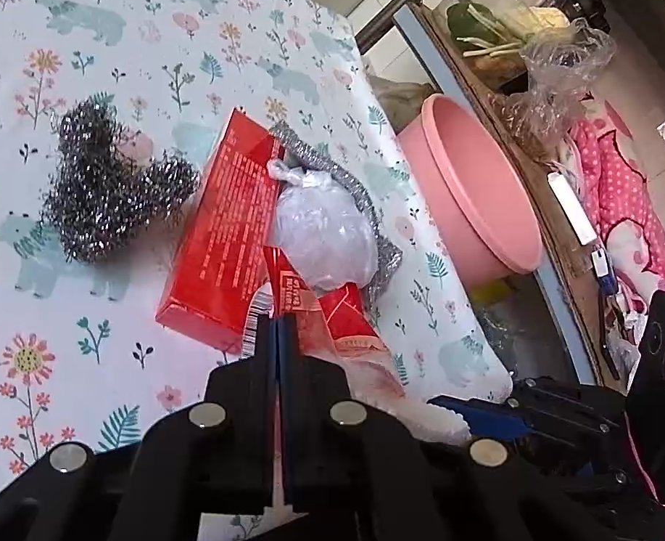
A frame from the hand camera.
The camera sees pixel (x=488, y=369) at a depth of 35 cm.
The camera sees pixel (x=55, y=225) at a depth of 15 cm.
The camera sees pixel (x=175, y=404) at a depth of 17 cm.
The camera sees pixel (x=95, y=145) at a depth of 15 cm.
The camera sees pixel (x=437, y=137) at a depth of 40 cm.
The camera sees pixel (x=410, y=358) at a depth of 30 cm.
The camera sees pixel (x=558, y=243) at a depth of 57 cm.
